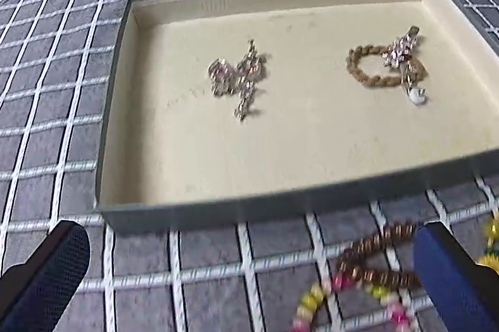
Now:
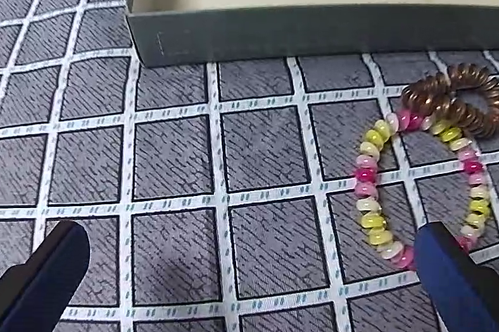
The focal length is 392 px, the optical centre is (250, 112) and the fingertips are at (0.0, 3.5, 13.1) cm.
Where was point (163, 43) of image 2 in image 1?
[130, 224]
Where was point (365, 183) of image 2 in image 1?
out of view
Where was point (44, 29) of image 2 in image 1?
[31, 187]
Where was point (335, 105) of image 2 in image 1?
[278, 270]
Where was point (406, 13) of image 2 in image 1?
[341, 188]
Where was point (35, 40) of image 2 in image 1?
[24, 199]
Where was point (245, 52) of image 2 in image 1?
[202, 222]
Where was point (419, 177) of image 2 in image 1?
[349, 330]
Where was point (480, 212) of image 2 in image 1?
out of view
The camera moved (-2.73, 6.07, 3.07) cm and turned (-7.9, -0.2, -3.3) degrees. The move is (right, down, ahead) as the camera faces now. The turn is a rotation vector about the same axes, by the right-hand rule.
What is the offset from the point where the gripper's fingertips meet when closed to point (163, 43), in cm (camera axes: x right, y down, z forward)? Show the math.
Match in image 1: (130, 224)
Lens distortion: too large to triangulate
Depth by eye ≈ 17.6 cm
Right of the camera ≈ -4.1 cm
Down from the camera ≈ -3.2 cm
From the fingertips = (right, down, depth) - fingertips = (-4.1, -3.2, 17.6) - (0.0, 3.5, 13.1) = (-4.1, -6.7, 4.5) cm
Between the fingers? no
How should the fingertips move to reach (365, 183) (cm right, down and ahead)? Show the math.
Match in image 1: out of view, so can't triangulate
Depth by eye ≈ 14.6 cm
Right of the camera ≈ 4.4 cm
Down from the camera ≈ 2.8 cm
From the fingertips = (right, down, depth) - fingertips = (4.4, 2.8, 14.6) - (0.0, 3.5, 13.1) = (4.4, -0.7, 1.5) cm
Between the fingers? no
